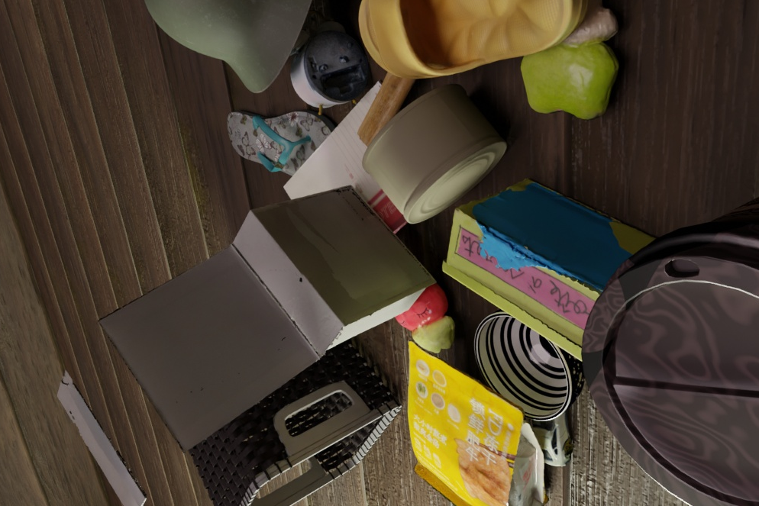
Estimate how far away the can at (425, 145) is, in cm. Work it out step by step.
Edge pixels: (383, 192), (481, 113)
Actual size parallel to the image plane ≈ 12.5 cm
Size in the image = √((481 − 383)² + (192 − 113)²) = 126 px
Focal length ≈ 700 px
Distance from the camera = focal length × actual size / size in the image = 700 × 12.5 / 126 = 69.4 cm
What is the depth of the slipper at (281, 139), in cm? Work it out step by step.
Edge pixels: (227, 127), (335, 127)
Actual size parallel to the image plane ≈ 15.2 cm
Size in the image = 335 − 227 = 108 px
Distance from the camera = focal length × actual size / size in the image = 700 × 15.2 / 108 = 98.5 cm
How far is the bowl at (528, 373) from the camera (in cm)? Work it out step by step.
Edge pixels: (474, 333), (574, 401)
Actual size parallel to the image plane ≈ 12.5 cm
Size in the image = √((574 − 474)² + (401 − 333)²) = 121 px
Distance from the camera = focal length × actual size / size in the image = 700 × 12.5 / 121 = 72.3 cm
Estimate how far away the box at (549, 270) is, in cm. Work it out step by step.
Edge pixels: (456, 208), (598, 297)
Actual size parallel to the image plane ≈ 14.8 cm
Size in the image = √((598 − 456)² + (297 − 208)²) = 168 px
Distance from the camera = focal length × actual size / size in the image = 700 × 14.8 / 168 = 61.7 cm
